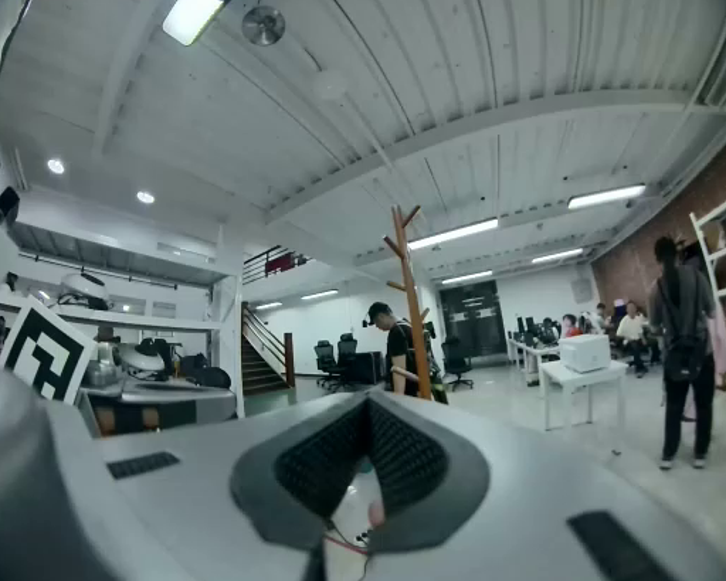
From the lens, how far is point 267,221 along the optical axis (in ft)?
7.89

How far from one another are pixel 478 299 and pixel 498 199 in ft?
11.76

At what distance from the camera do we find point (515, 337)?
14.286 ft

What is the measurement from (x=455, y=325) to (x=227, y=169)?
593.0 centimetres

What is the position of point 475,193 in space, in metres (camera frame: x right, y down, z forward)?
(1.457, -1.258, 2.413)

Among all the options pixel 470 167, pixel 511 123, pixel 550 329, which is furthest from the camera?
pixel 550 329

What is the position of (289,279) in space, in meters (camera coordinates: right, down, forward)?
(-1.776, -0.254, 5.040)

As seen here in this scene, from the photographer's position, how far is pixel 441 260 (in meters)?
4.73

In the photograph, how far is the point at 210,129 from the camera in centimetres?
127.0

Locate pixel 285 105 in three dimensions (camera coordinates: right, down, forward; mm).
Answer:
(-574, -1344, 1212)

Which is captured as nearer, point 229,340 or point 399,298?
point 229,340

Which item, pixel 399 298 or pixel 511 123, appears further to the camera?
pixel 399 298

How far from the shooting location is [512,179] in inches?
82.45

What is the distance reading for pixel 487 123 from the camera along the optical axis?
1251 millimetres

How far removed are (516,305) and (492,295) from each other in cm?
70.5

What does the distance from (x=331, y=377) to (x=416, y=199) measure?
4309mm

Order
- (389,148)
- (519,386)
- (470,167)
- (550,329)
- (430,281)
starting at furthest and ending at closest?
1. (430,281)
2. (519,386)
3. (550,329)
4. (470,167)
5. (389,148)

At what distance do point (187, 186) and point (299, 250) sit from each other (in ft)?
5.39

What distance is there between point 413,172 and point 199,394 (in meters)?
2.43

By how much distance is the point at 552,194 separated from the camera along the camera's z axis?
7.580ft

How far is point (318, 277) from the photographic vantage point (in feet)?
15.51

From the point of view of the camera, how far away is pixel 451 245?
4000 mm

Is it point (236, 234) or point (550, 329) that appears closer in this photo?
point (236, 234)
